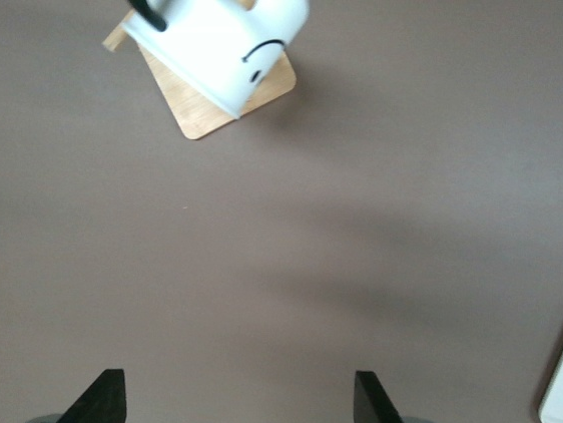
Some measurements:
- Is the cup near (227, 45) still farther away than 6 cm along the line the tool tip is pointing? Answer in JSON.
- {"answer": true}
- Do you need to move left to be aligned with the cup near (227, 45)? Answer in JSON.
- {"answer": true}
